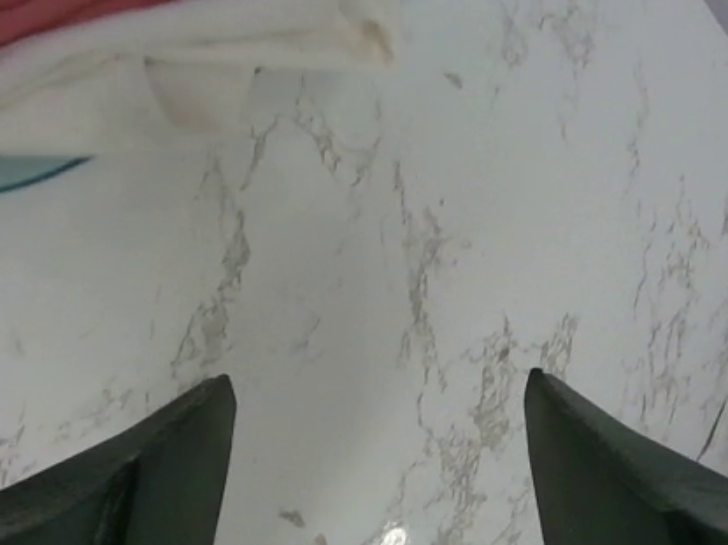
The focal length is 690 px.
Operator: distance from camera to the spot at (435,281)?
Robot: Roughly 348 mm.
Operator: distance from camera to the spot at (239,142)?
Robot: Roughly 301 mm.
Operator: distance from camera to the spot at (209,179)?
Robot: Roughly 295 mm.
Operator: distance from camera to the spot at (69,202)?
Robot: Roughly 271 mm.
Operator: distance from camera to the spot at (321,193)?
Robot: Roughly 319 mm.
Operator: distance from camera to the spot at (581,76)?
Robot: Roughly 388 mm.
